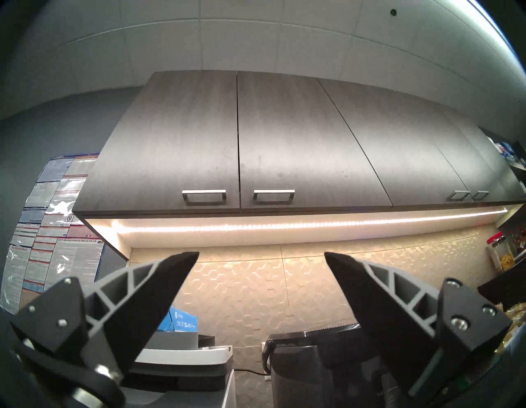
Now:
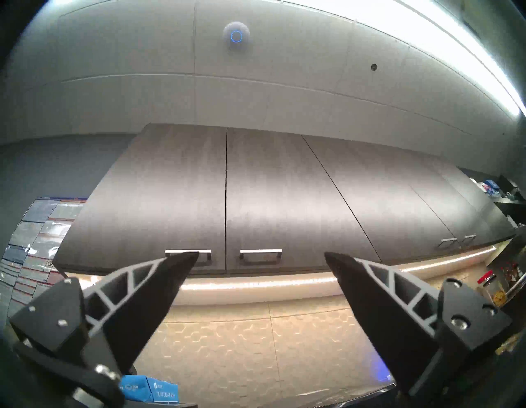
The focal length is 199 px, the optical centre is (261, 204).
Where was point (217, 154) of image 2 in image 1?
[227, 99]
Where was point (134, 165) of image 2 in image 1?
[145, 114]
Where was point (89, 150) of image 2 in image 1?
[97, 106]
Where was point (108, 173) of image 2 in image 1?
[117, 127]
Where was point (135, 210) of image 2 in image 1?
[150, 156]
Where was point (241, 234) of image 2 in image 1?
[255, 176]
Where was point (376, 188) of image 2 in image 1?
[393, 136]
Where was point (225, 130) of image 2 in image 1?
[235, 74]
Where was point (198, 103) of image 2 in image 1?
[205, 48]
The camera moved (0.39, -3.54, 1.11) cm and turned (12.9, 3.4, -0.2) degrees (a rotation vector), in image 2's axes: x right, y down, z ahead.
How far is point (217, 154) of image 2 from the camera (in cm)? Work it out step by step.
Same point in image 1: (227, 99)
Lens distortion: small
Without the rotation = (227, 99) rotated by (-12.9, -3.4, 0.2) degrees = (218, 150)
Shift in y = 150 - 154 = -4 px, too small to triangulate
Estimated depth ≈ 89.2 cm
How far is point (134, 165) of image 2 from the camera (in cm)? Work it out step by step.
Same point in image 1: (145, 114)
Lens distortion: too large to triangulate
Estimated depth ≈ 74.1 cm
